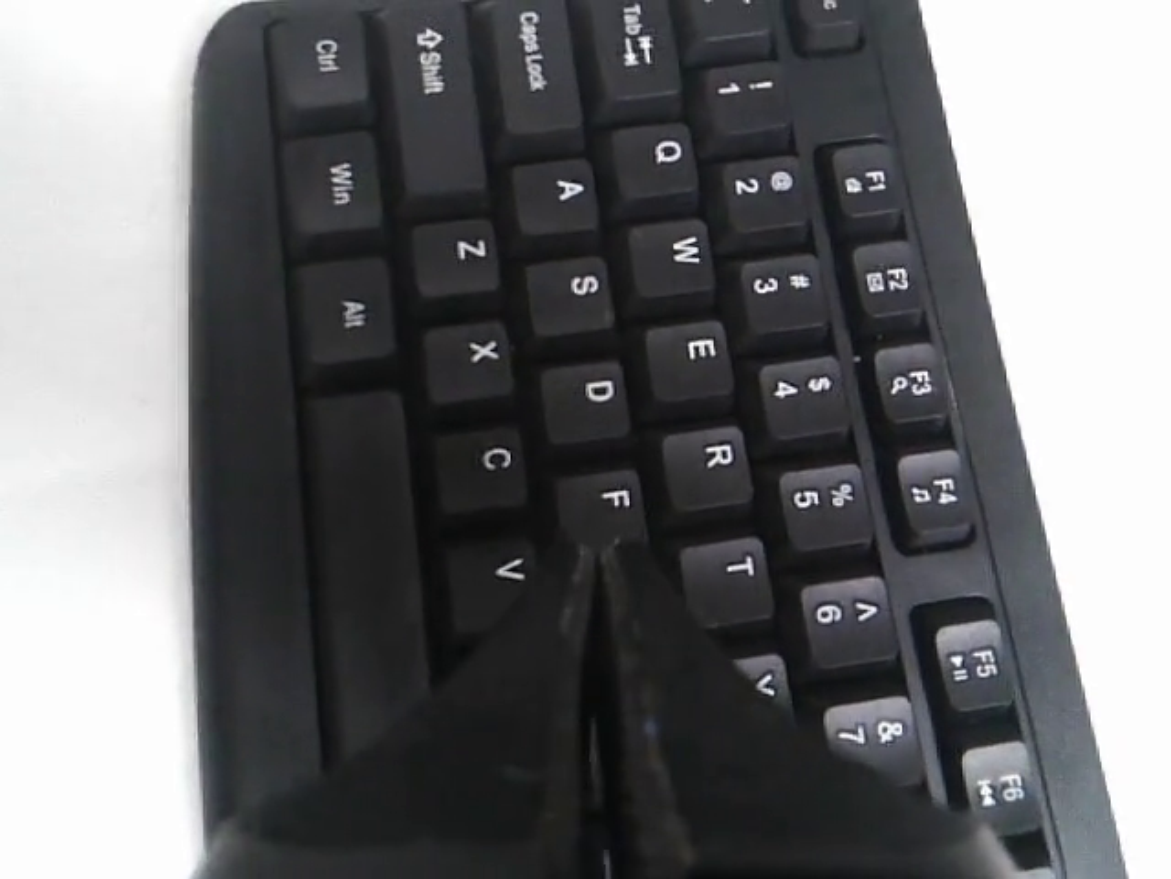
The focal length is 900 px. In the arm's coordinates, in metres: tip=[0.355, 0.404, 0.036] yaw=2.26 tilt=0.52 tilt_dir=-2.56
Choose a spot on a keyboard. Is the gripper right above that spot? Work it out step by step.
Keyboard: at (579, 270)
Going straight down, the gripper lands at: (579, 638)
Gap right in the picture ≈ -0.001 m
Gap up in the picture ≈ 0.063 m
Picture right, in the arm's axes = (cos(yaw), sin(yaw)) = (cos(2.26), sin(2.26)) = (-0.636, 0.772)
Picture up, in the arm's axes = (-sin(yaw), cos(yaw)) = (-0.772, -0.636)
Move = gap right × picture right + gap up × picture up = -0.001 × (-0.636, 0.772) + 0.063 × (-0.772, -0.636) = (-0.048, -0.041) m
Goal = tip + move = (0.355, 0.404) + (-0.048, -0.041) = (0.307, 0.363) m
Distance to move = √((-0.048)² + (-0.041)²) = 0.063 m
Lined up (within 0.02 m)? 0.063 ≥ 0.02, so no
